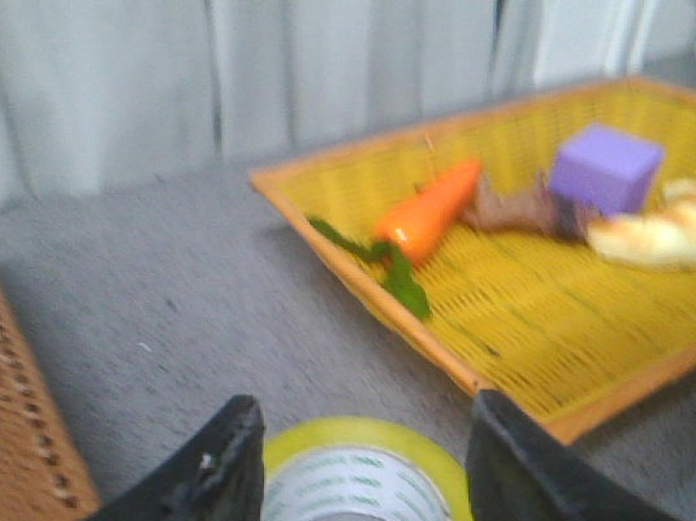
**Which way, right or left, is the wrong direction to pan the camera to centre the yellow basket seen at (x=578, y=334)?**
Left

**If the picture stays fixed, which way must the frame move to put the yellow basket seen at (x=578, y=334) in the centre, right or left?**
Right

